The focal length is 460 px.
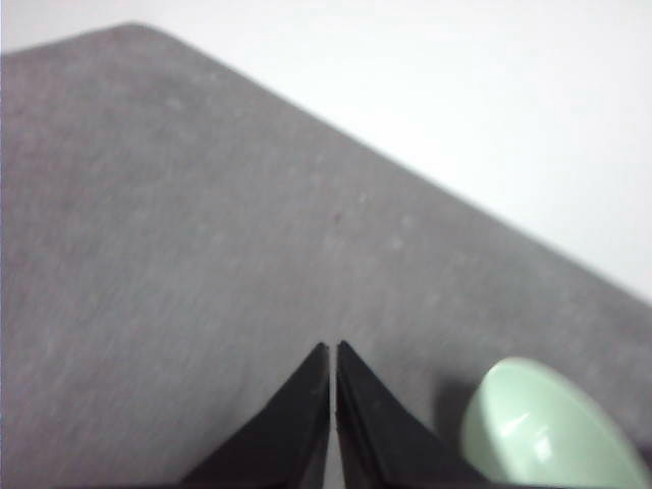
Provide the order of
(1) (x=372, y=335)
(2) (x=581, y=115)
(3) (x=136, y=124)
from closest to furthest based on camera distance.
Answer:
(1) (x=372, y=335) < (3) (x=136, y=124) < (2) (x=581, y=115)

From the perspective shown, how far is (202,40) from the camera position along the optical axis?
658 mm

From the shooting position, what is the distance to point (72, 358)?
0.769 feet

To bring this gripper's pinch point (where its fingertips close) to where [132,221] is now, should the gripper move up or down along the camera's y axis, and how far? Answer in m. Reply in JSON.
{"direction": "up", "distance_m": 0.046}

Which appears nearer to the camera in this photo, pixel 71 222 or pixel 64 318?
pixel 64 318

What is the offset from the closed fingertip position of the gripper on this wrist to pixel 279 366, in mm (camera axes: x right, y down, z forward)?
(-36, 48, 174)

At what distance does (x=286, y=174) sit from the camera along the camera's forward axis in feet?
1.687

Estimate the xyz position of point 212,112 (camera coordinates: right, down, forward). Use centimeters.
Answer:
(-14.2, -15.5, 54.3)

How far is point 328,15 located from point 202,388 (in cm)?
54.6

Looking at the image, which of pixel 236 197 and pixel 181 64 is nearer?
pixel 236 197

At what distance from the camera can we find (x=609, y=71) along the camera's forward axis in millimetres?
654

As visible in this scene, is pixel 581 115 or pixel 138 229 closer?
pixel 138 229

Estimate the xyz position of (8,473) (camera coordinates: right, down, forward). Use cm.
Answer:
(-13.0, 9.2, 18.4)

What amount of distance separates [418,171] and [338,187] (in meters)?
0.237

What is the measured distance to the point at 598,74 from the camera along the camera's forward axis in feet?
2.154

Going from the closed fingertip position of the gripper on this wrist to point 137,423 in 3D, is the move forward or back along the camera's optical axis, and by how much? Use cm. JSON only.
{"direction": "forward", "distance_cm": 10.3}

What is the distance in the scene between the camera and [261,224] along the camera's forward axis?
0.411 meters

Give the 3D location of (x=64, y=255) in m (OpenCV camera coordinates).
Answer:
(-0.162, 0.006, 0.280)

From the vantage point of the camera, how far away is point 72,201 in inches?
12.49

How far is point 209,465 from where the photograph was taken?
0.071 metres

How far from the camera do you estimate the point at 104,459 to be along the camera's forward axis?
8.13 inches

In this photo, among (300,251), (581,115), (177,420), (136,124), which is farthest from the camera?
(581,115)

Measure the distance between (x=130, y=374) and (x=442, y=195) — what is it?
587 millimetres

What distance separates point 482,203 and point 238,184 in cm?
47.4

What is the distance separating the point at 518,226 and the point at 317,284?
20.93 inches

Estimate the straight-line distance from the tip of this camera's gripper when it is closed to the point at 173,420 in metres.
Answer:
0.151

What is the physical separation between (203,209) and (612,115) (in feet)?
2.047
